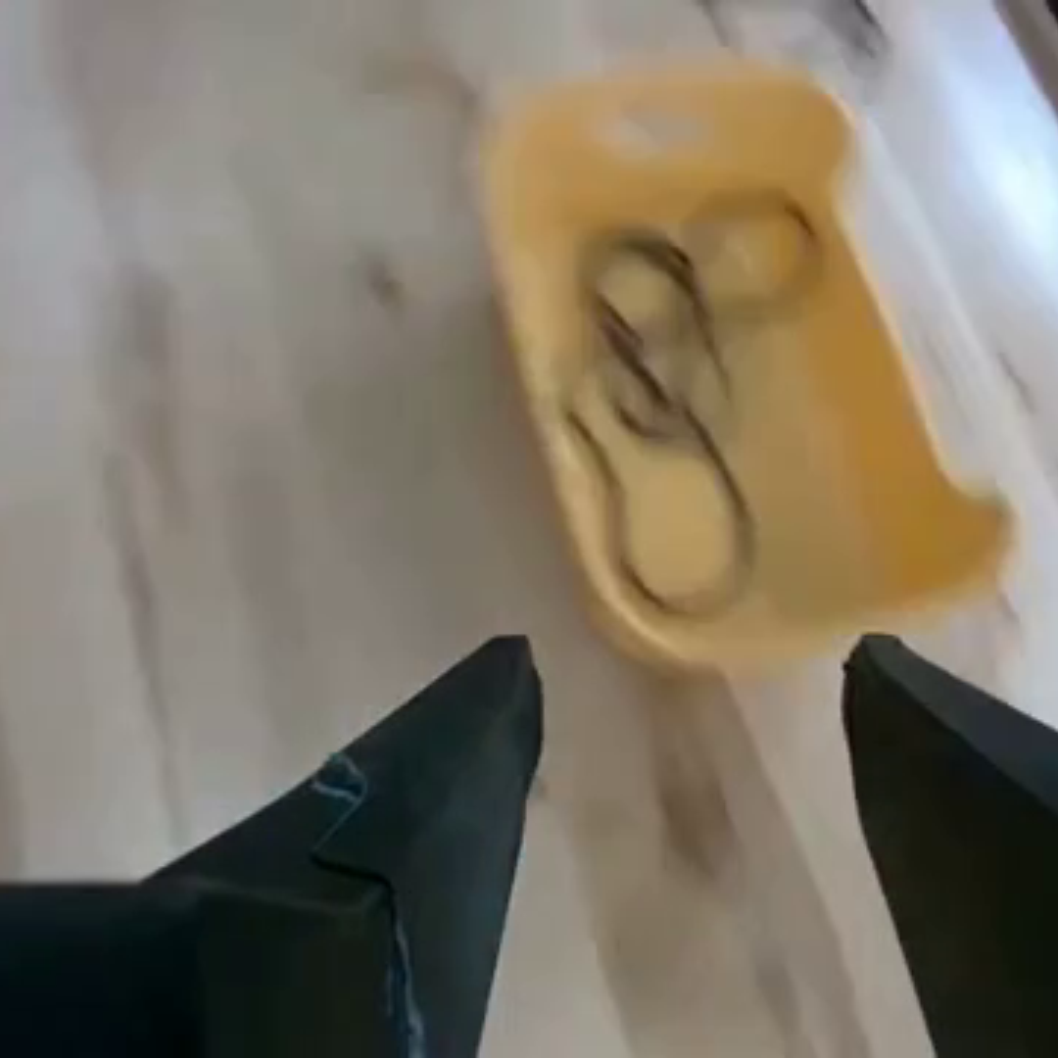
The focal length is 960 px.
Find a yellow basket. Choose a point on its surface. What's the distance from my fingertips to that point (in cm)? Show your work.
Where the fingertips would meet: pixel (708, 684), depth ≈ 10.9 cm
Yellow basket: pixel (630, 148), depth ≈ 26.5 cm
Forward = object depth - fingertip depth = 26.5 - 10.9 = 15.6 cm
Right of the fingertips ≈ -0.6 cm
Down from the fingertips ≈ -12.2 cm
Total distance = √(forward² + right² + down²) = √(15.6² + (-0.6)² + (-12.2)²) = 19.8 cm
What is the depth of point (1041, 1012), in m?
0.069
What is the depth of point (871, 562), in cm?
26.6
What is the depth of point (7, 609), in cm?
23.4
